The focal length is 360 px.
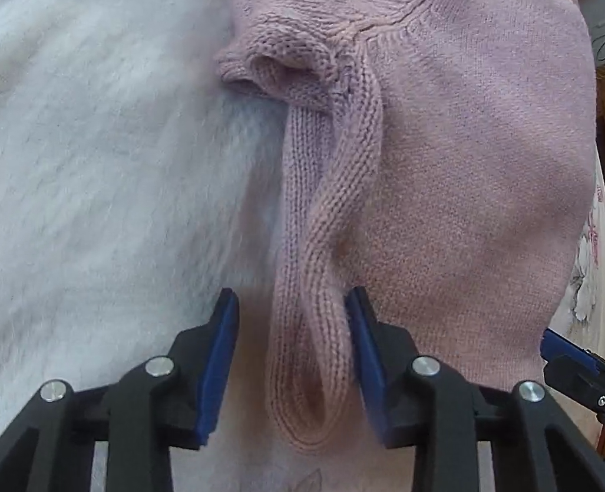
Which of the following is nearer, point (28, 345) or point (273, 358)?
point (28, 345)

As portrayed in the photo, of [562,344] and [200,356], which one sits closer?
[200,356]

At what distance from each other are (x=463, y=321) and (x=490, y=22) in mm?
147

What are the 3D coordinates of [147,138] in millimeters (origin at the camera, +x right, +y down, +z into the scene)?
(-49, -33, 104)

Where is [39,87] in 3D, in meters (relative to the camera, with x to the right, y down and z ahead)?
(-0.080, -0.046, 0.081)

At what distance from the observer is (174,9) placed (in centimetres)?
11.2

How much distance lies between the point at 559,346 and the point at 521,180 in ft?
0.40

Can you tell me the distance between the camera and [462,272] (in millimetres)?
139

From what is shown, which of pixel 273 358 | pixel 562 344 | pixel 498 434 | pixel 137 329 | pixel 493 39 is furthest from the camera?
pixel 562 344

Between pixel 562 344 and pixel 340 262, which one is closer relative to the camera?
pixel 340 262

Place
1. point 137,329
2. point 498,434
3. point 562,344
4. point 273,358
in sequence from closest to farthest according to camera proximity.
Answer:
point 498,434 → point 137,329 → point 273,358 → point 562,344

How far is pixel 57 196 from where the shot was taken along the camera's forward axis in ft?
0.28

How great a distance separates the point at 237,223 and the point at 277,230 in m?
0.02

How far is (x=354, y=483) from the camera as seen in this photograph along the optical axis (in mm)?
149

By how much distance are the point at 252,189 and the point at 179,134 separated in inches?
1.26

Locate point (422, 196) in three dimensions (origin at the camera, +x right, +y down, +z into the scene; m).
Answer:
(0.045, -0.018, 0.131)

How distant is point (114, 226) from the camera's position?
0.10m

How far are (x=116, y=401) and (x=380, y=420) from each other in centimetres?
5.6

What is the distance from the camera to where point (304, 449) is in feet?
0.40

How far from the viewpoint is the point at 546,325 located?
0.548 ft

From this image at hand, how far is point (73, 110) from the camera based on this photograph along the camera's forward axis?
0.291 ft

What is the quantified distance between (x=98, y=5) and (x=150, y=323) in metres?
0.11

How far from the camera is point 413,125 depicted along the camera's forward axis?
5.01 inches
